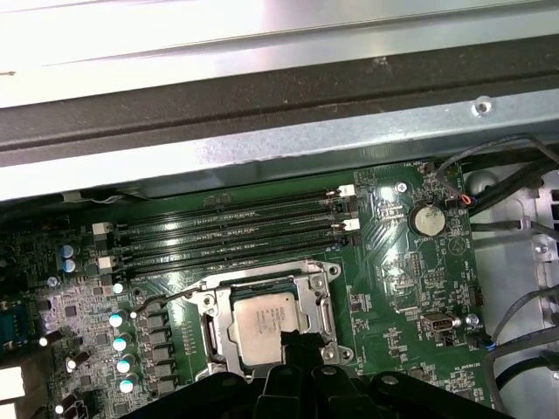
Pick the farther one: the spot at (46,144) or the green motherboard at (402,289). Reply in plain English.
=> That's the green motherboard at (402,289).
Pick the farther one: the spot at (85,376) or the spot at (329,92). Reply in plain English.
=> That's the spot at (85,376).
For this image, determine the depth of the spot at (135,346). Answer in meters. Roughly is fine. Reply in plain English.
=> 0.22 metres, roughly.
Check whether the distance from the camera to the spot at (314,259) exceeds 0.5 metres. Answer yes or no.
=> no
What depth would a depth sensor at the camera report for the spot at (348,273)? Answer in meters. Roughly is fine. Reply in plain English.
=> I'd estimate 0.23 metres.
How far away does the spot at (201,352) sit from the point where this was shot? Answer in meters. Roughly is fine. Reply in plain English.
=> Looks like 0.22 metres.
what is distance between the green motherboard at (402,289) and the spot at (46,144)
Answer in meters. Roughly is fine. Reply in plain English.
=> Around 0.21 metres, point to point.
